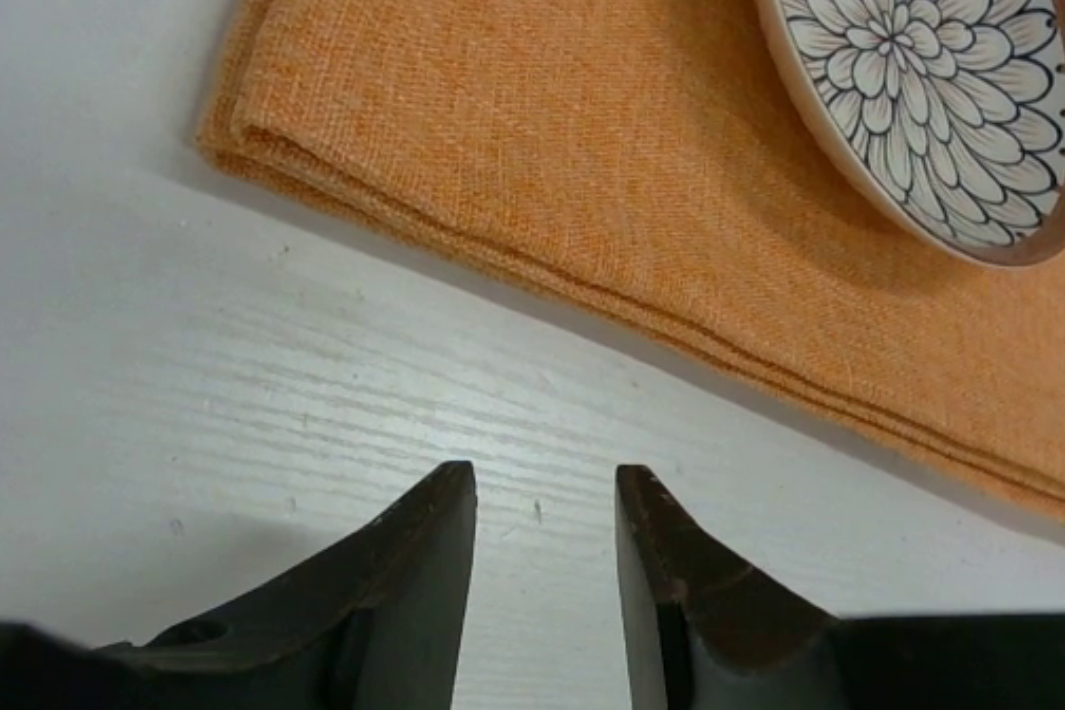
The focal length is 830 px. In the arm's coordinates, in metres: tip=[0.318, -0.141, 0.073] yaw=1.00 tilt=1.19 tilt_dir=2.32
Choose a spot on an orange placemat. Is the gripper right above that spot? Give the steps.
Orange placemat: at (510, 72)
Going straight down, the gripper lands at: (417, 510)
Gap right in the image ≈ 0.015 m
Gap up in the image ≈ 0.119 m
Image right, in the arm's axes = (cos(yaw), sin(yaw)) = (cos(1.00), sin(1.00)) = (0.540, 0.841)
Image up, in the arm's axes = (-sin(yaw), cos(yaw)) = (-0.841, 0.540)
Move = gap right × image right + gap up × image up = 0.015 × (0.540, 0.841) + 0.119 × (-0.841, 0.540) = (-0.092, 0.077) m
Target = tip + move = (0.318, -0.141) + (-0.092, 0.077) = (0.226, -0.064) m
Distance to move = √((-0.092)² + 0.077²) = 0.120 m
Lined up (within 0.02 m)? 0.120 ≥ 0.02, so no
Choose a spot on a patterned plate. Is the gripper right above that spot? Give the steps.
Patterned plate: at (924, 15)
Going straight down, the gripper lands at: (417, 510)
Gap right in the image ≈ 0.202 m
Gap up in the image ≈ 0.209 m
Image right, in the arm's axes = (cos(yaw), sin(yaw)) = (cos(1.00), sin(1.00)) = (0.540, 0.841)
Image up, in the arm's axes = (-sin(yaw), cos(yaw)) = (-0.841, 0.540)
Move = gap right × image right + gap up × image up = 0.202 × (0.540, 0.841) + 0.209 × (-0.841, 0.540) = (-0.067, 0.283) m
Target = tip + move = (0.318, -0.141) + (-0.067, 0.283) = (0.251, 0.142) m
Distance to move = √((-0.067)² + 0.283²) = 0.291 m
Lined up (within 0.02 m)? 0.291 ≥ 0.02, so no
